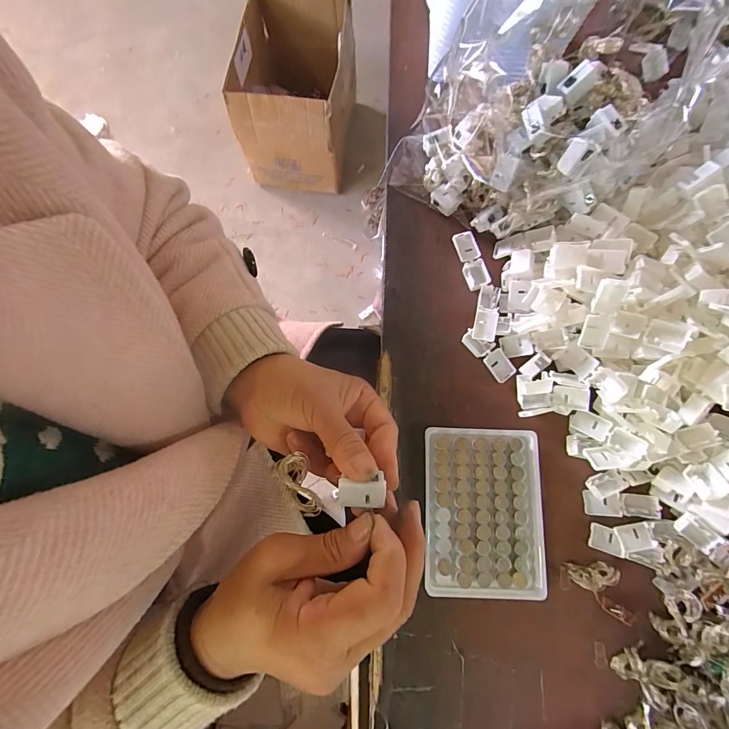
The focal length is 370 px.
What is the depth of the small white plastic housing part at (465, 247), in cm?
35.8
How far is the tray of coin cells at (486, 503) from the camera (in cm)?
30.7
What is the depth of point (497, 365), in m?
0.334
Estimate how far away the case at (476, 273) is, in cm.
35.4
